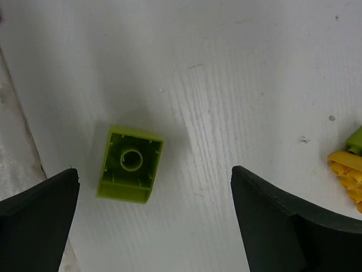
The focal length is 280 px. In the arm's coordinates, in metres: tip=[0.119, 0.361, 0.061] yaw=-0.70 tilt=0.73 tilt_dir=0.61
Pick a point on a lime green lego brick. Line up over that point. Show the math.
Lime green lego brick: at (130, 163)
Spot straight below the gripper: (150, 166)
Error right in the image ≈ -0.011 m
Error up in the image ≈ 0.002 m
Image right, in the arm's axes = (cos(yaw), sin(yaw)) = (cos(-0.70), sin(-0.70)) = (0.765, -0.644)
Image up, in the arm's axes = (-sin(yaw), cos(yaw)) = (0.644, 0.765)
Move = error right × image right + error up × image up = -0.011 × (0.765, -0.644) + 0.002 × (0.644, 0.765) = (-0.007, 0.009) m
Target = tip + move = (0.119, 0.361) + (-0.007, 0.009) = (0.112, 0.370) m
Length of the move = √((-0.007)² + 0.009²) = 0.011 m
Lined up already (within 0.02 m)? 0.011 < 0.02, so yes
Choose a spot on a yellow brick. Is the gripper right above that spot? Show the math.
Yellow brick: at (361, 181)
Spot straight below the gripper: (150, 166)
Error right in the image ≈ 0.151 m
Error up in the image ≈ -0.021 m
Image right, in the arm's axes = (cos(yaw), sin(yaw)) = (cos(-0.70), sin(-0.70)) = (0.765, -0.644)
Image up, in the arm's axes = (-sin(yaw), cos(yaw)) = (0.644, 0.765)
Move = error right × image right + error up × image up = 0.151 × (0.765, -0.644) + (-0.021) × (0.644, 0.765) = (0.102, -0.113) m
Target = tip + move = (0.119, 0.361) + (0.102, -0.113) = (0.221, 0.248) m
Length of the move = √(0.102² + (-0.113)²) = 0.152 m
Lined up (within 0.02 m)? 0.152 ≥ 0.02, so no
